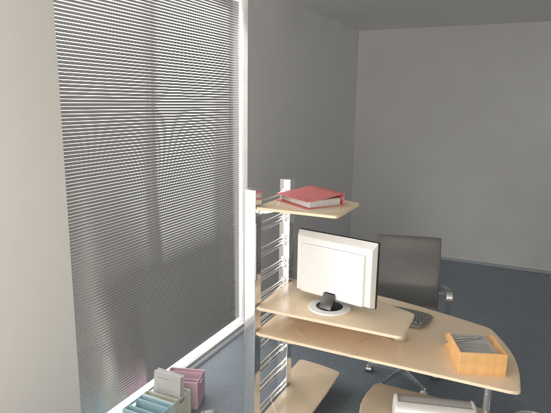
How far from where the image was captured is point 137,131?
3306 millimetres

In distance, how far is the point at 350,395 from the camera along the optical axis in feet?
12.2

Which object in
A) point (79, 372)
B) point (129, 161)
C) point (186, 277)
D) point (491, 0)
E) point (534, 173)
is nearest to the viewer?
point (79, 372)

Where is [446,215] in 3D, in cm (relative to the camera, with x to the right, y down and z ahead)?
(226, 11, 690)

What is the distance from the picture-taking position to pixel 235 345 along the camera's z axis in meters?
4.44

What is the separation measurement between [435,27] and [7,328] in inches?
235

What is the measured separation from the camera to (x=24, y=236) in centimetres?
254

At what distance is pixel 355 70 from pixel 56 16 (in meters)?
4.96

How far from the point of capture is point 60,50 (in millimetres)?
2709

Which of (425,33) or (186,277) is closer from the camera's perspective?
(186,277)

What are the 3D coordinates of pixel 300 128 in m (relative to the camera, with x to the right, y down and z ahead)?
(0.27, -0.83, 5.52)

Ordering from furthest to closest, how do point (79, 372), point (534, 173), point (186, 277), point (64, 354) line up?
1. point (534, 173)
2. point (186, 277)
3. point (79, 372)
4. point (64, 354)

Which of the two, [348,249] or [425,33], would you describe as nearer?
[348,249]

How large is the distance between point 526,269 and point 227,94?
457 centimetres

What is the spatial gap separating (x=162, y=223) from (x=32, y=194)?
1.16 m

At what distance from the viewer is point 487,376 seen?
101 inches

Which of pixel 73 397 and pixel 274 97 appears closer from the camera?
pixel 73 397

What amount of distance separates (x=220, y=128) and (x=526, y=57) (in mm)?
4102

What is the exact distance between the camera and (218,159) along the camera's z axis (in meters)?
4.22

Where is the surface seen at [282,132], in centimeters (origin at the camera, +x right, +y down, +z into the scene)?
(7, -73, 512)

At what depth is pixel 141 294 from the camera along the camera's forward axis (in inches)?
138

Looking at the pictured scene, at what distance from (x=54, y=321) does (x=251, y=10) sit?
9.56 feet

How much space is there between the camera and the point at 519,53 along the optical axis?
622 cm
